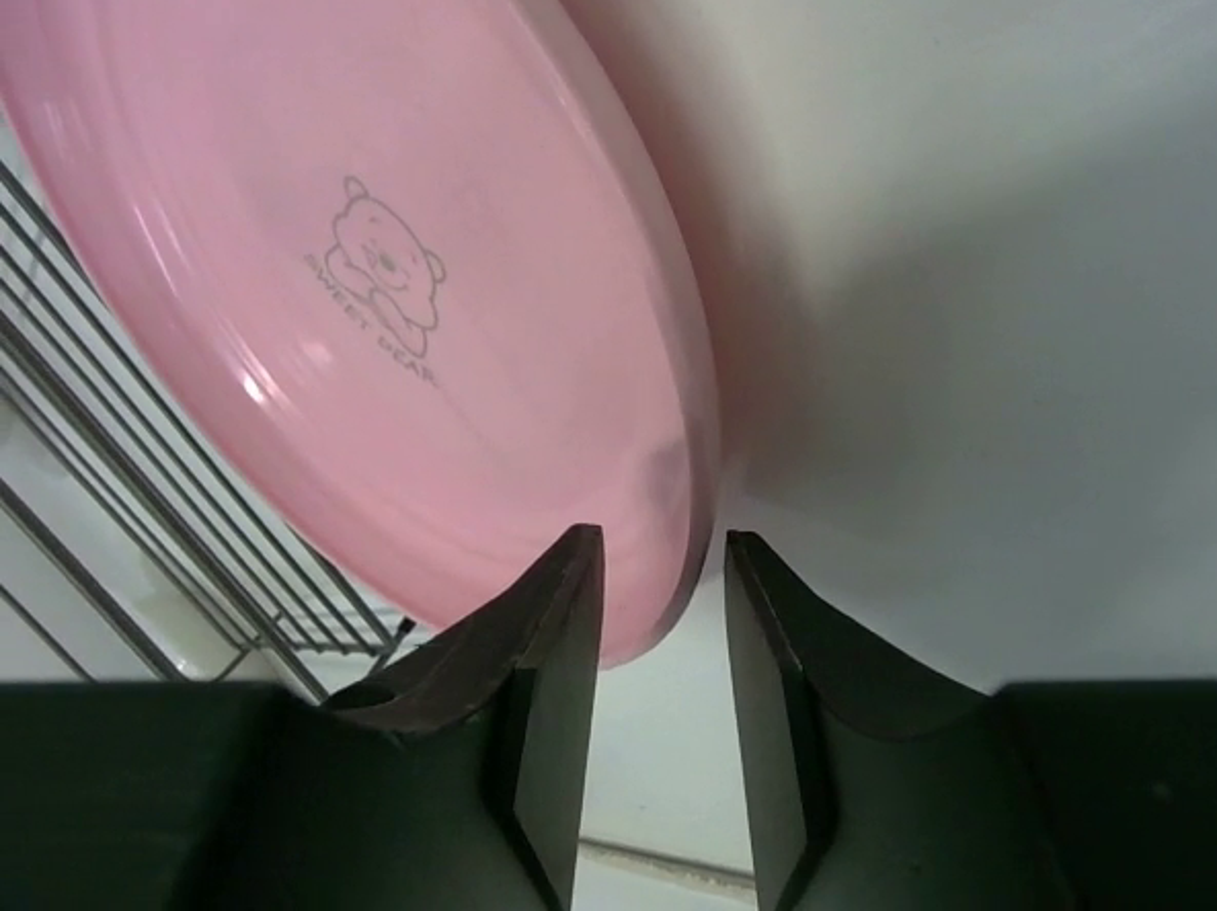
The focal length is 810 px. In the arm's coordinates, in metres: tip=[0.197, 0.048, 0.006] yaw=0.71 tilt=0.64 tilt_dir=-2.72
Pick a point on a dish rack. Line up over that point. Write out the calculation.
Dish rack: pixel (234, 577)
Where the gripper would land: (669, 531)
Offset right in the image ≈ -0.278 m
Offset up in the image ≈ -0.210 m
Image right, in the arm's axes = (cos(yaw), sin(yaw)) = (cos(0.71), sin(0.71)) = (0.758, 0.652)
Image up, in the arm's axes = (-sin(yaw), cos(yaw)) = (-0.652, 0.758)
Move = offset right × image right + offset up × image up = -0.278 × (0.758, 0.652) + (-0.210) × (-0.652, 0.758) = (-0.074, -0.340) m
Target = tip + move = (0.197, 0.048) + (-0.074, -0.340) = (0.123, -0.292) m
Distance to move = √((-0.074)² + (-0.340)²) = 0.348 m
Lined up to begin with (within 0.02 m)? 0.348 ≥ 0.02, so no
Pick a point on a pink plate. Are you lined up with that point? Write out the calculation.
Pink plate: pixel (343, 171)
Where the gripper would land: (669, 531)
Offset right in the image ≈ -0.081 m
Offset up in the image ≈ 0.050 m
Image right, in the arm's axes = (cos(yaw), sin(yaw)) = (cos(0.71), sin(0.71)) = (0.758, 0.652)
Image up, in the arm's axes = (-sin(yaw), cos(yaw)) = (-0.652, 0.758)
Move = offset right × image right + offset up × image up = -0.081 × (0.758, 0.652) + 0.050 × (-0.652, 0.758) = (-0.094, -0.015) m
Target = tip + move = (0.197, 0.048) + (-0.094, -0.015) = (0.103, 0.033) m
Distance to move = √((-0.094)² + (-0.015)²) = 0.095 m
Lined up (within 0.02 m)? 0.095 ≥ 0.02, so no
